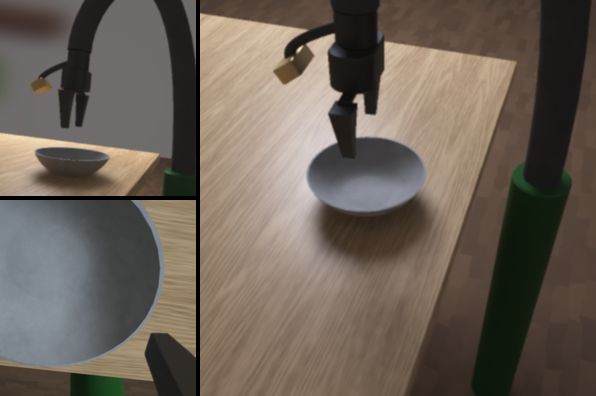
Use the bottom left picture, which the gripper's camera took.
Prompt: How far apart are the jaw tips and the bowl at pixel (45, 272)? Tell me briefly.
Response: From the end effector fingertips to the bowl at pixel (45, 272) it is 10.1 cm.

